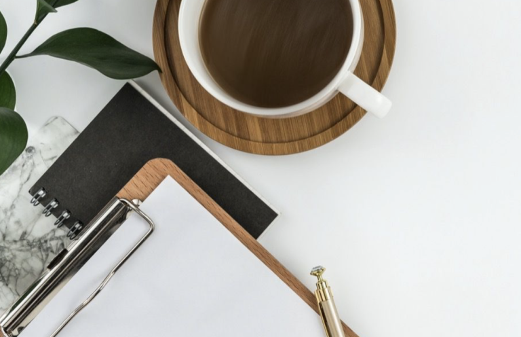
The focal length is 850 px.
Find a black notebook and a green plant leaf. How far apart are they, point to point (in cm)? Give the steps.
Black notebook: at (129, 153), depth ≈ 58.7 cm
Green plant leaf: at (97, 54), depth ≈ 53.9 cm
Offset across the image ≈ 6.4 cm
Depth offset = 58.7 − 53.9 = 4.8 cm
Total distance = √(offset across the image² + depth offset²) = √(6.4² + 4.8²) = 8.0 cm
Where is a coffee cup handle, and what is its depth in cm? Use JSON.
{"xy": [365, 96], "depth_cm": 48.3}
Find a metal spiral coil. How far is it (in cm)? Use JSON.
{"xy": [62, 216], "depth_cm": 58.3}
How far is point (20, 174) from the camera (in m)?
0.597
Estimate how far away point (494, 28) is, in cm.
56.8
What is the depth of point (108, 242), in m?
0.551
